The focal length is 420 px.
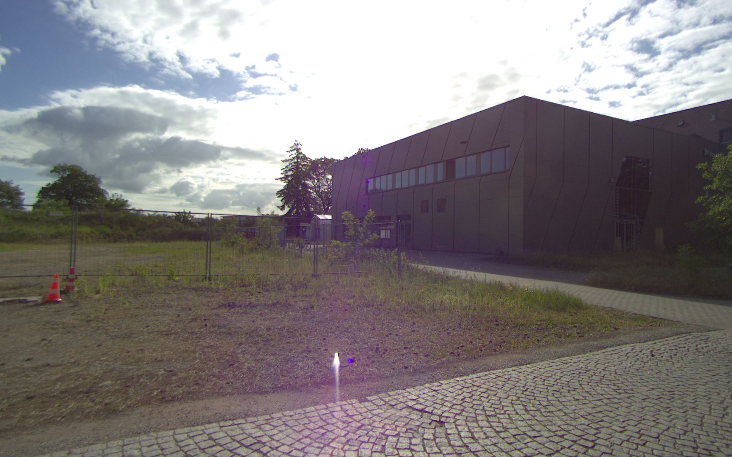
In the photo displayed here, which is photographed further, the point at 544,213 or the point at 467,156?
the point at 467,156

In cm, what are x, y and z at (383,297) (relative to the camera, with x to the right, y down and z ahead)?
(40, 153, 958)

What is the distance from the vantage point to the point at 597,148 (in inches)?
1200

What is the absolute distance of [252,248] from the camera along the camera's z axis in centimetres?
2745

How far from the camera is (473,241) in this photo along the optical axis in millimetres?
30485

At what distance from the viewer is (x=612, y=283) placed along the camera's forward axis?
12753 millimetres

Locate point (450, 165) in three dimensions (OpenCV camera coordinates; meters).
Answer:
(7.66, -5.42, 37.75)

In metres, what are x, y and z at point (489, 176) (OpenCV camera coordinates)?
(8.63, -3.52, 29.25)

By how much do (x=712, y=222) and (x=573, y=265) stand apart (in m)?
5.15

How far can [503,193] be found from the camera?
2815 centimetres

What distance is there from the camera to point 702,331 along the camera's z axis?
6.60m

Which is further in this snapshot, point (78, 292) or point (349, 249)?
point (349, 249)

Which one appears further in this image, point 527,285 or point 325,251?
point 325,251

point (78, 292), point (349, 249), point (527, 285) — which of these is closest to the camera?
point (78, 292)

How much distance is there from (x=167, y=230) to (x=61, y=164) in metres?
30.2

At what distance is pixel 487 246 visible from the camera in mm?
28839

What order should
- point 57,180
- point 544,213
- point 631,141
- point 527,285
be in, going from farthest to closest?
point 57,180 > point 631,141 > point 544,213 > point 527,285

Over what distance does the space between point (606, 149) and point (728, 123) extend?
31663 millimetres

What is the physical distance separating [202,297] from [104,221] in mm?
57593

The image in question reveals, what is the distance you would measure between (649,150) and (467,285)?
32.1m

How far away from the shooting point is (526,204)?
27.0 meters

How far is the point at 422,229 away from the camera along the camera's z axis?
3582 centimetres

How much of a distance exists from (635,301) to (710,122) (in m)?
60.3
